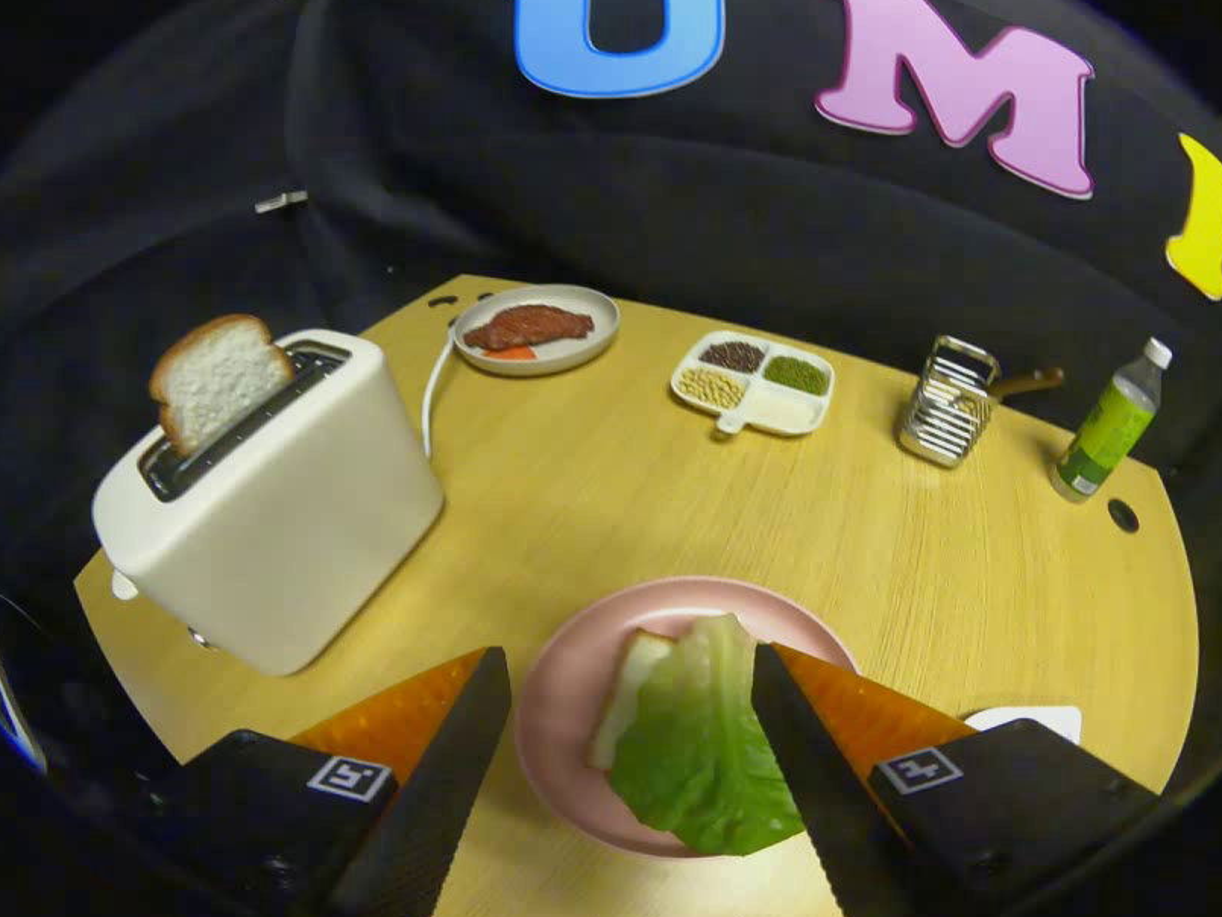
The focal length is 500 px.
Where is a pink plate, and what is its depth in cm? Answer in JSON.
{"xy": [566, 688], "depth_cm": 26.6}
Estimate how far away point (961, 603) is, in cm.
31.6
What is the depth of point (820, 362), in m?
0.55
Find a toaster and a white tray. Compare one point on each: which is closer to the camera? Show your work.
Toaster: at (255, 533), depth ≈ 20.9 cm
White tray: at (776, 407), depth ≈ 48.0 cm
Compare the depths: 20.9 < 48.0
Answer: toaster
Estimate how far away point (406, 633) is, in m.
0.30
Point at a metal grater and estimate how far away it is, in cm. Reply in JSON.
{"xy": [951, 407], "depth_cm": 40.9}
